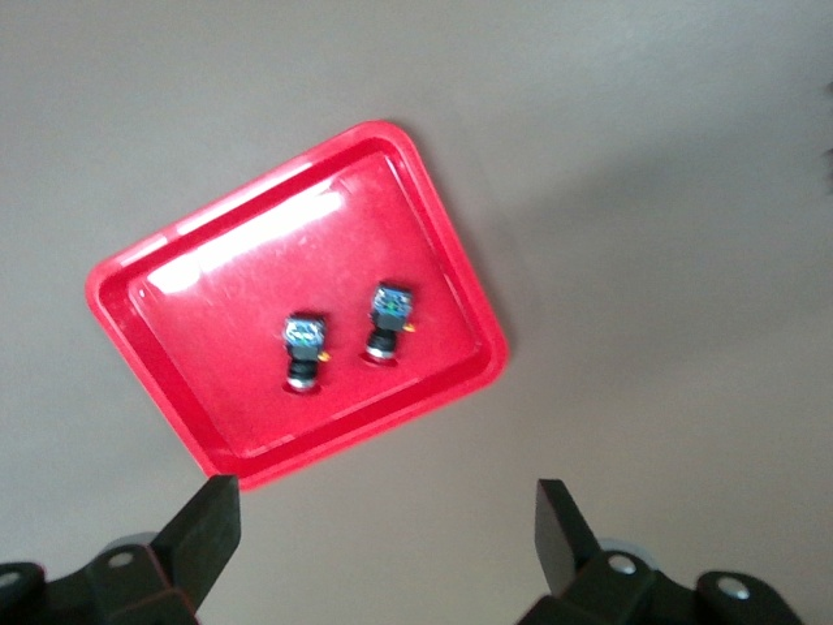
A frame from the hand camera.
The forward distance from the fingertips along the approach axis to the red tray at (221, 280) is 0.33 m.
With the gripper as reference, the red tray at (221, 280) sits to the left.
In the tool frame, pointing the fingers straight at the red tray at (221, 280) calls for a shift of 0.18 m to the left and 0.07 m up.
